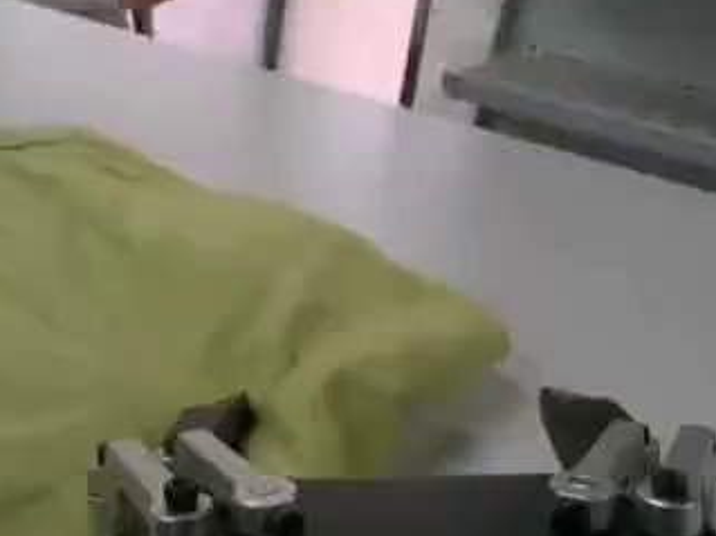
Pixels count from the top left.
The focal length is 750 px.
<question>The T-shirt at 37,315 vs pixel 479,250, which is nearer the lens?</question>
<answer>T-shirt at 37,315</answer>
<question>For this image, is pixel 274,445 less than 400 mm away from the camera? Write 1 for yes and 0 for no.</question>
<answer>1</answer>
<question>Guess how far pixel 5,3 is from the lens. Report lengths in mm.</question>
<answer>818</answer>
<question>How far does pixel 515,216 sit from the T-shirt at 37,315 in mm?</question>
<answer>280</answer>
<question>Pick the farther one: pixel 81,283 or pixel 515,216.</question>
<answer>pixel 515,216</answer>
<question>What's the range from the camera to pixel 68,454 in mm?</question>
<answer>203</answer>
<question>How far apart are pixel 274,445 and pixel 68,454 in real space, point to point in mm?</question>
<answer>56</answer>
